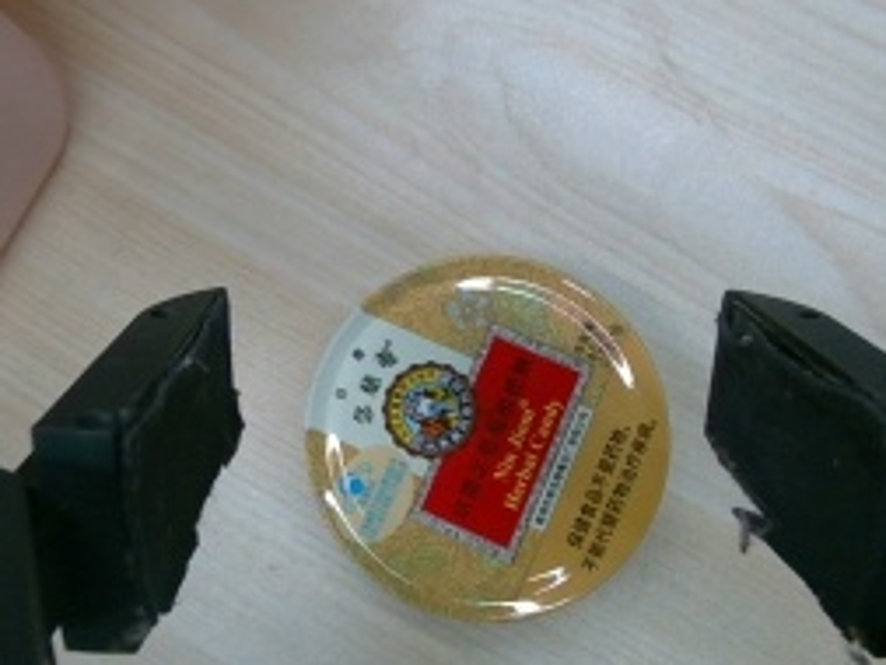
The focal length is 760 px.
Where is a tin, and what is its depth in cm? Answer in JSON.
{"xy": [488, 439], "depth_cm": 14.5}
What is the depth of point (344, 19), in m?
0.18
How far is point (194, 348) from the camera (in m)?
0.09
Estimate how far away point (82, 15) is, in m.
0.18
